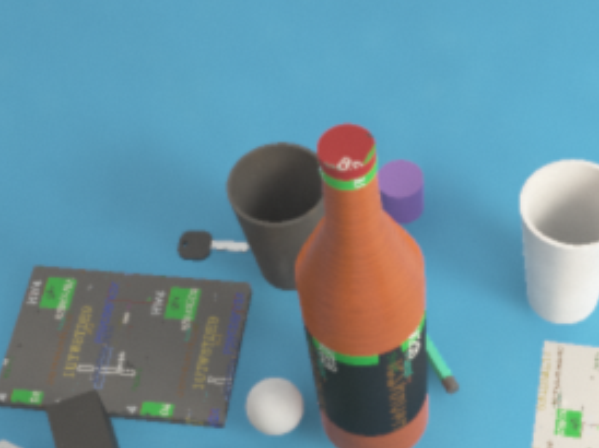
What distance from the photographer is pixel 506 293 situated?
36.72 inches

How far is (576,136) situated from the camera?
101.1cm

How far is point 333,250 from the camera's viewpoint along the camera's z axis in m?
0.693

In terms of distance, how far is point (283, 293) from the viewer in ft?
3.124

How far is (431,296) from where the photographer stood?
3.077 feet
